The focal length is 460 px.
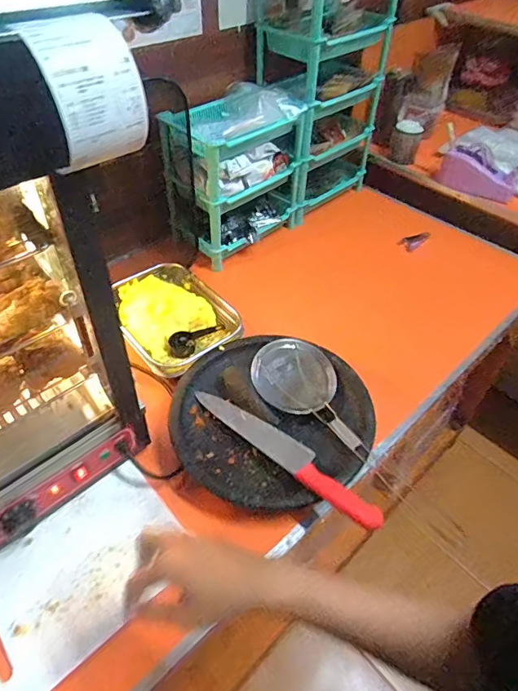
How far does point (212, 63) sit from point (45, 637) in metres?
1.153

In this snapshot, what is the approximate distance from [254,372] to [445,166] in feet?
3.196

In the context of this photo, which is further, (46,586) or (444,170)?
(444,170)

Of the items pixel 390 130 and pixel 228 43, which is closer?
pixel 228 43

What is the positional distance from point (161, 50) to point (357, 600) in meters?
1.135

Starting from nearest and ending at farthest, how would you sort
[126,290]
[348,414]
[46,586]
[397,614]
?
[397,614] < [46,586] < [348,414] < [126,290]

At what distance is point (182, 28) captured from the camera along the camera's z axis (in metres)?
0.941

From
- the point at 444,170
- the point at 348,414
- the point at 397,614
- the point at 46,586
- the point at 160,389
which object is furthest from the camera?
the point at 444,170

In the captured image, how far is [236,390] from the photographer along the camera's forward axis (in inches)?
32.72

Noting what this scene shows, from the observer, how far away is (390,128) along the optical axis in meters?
1.382

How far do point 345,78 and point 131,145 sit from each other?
3.215 feet

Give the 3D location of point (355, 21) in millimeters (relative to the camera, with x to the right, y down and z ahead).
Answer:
(250, -843, 1135)

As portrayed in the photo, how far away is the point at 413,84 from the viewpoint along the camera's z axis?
154.0 centimetres

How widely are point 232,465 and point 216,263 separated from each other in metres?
0.555

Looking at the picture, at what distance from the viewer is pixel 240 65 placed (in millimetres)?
1071

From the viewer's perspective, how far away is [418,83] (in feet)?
5.000

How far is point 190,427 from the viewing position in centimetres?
79.1

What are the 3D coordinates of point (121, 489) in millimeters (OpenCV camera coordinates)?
(-221, 230, 754)

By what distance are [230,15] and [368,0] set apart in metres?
0.362

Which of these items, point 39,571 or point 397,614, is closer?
point 397,614

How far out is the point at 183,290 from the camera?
1.014 metres

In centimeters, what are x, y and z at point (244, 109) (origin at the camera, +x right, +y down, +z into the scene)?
(-3.4, -54.5, 101.8)

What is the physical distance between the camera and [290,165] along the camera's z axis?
3.746 ft
